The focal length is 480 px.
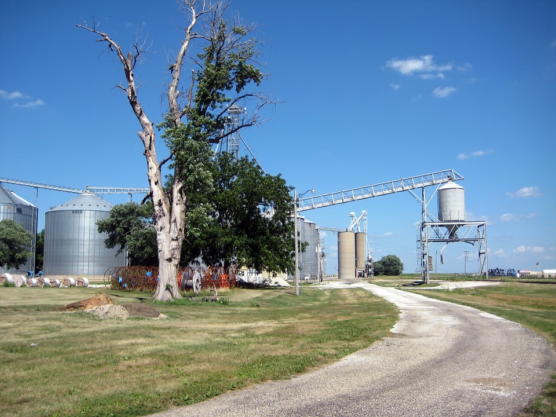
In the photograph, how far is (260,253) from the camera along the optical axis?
148 feet

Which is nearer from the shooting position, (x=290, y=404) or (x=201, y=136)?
(x=290, y=404)

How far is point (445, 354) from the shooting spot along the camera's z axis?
38.6 feet

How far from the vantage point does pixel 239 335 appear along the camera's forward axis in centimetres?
1537

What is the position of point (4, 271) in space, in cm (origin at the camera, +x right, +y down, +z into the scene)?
(-3968, 921, 7031)

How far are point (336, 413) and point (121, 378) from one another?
431cm

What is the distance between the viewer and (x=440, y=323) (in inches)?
706

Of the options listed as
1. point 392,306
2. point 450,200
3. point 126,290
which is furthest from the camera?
point 450,200

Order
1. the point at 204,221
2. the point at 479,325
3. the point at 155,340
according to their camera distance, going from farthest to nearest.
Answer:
the point at 204,221 → the point at 479,325 → the point at 155,340

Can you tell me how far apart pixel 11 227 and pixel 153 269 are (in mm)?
34730

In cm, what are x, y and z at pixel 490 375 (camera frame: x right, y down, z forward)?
(420, 331, 958)

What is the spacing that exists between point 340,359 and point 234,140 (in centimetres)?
6191

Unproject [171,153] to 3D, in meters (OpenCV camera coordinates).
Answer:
(-6.51, -3.39, 29.62)

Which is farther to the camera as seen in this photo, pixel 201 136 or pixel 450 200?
pixel 450 200

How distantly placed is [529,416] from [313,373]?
4.03m

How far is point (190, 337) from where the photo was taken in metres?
14.5

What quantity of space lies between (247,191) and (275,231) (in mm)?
5000

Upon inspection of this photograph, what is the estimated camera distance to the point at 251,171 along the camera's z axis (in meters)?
48.4

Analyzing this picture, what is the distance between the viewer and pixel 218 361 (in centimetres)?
1084

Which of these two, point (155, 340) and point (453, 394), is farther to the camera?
point (155, 340)

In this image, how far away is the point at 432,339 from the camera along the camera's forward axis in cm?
1416

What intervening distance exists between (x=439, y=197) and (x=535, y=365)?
204 feet

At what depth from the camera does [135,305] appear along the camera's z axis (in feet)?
67.8
